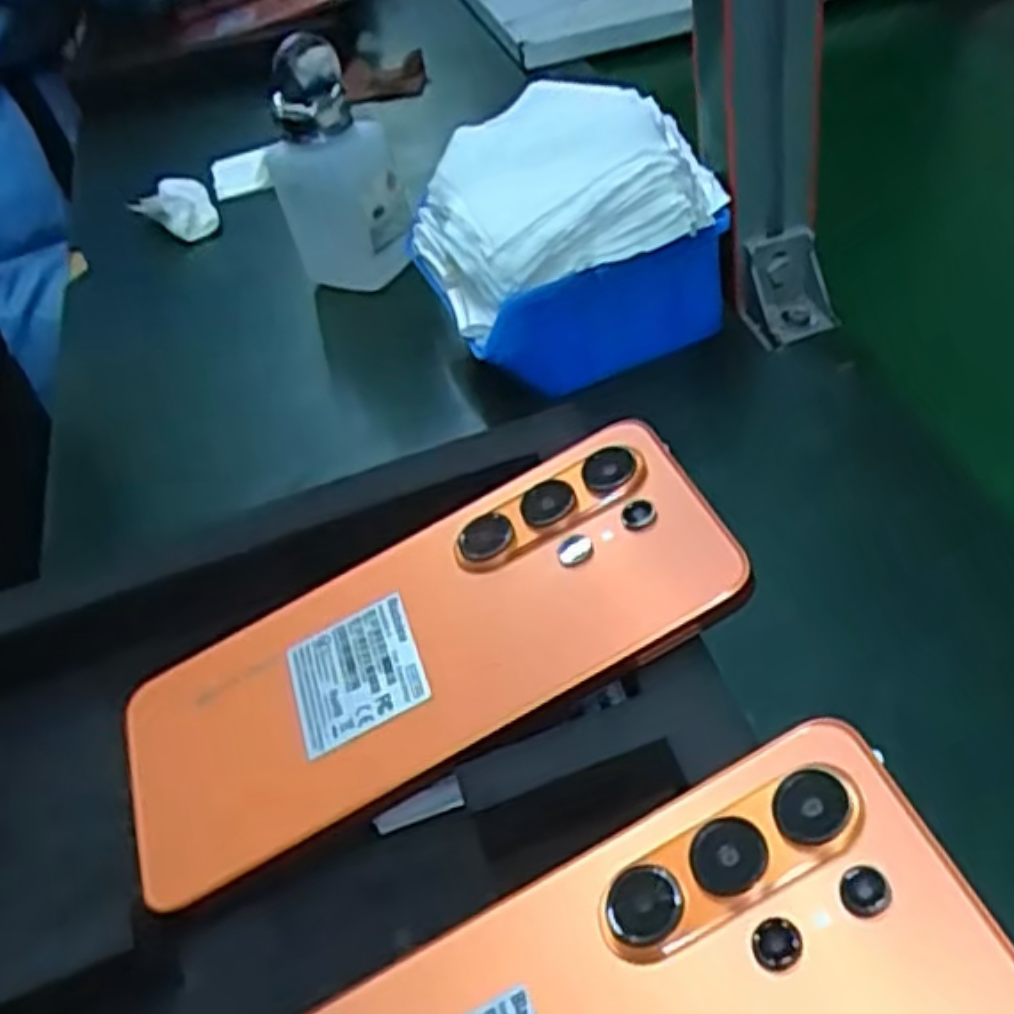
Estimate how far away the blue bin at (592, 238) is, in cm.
49.7
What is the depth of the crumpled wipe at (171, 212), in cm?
68.4
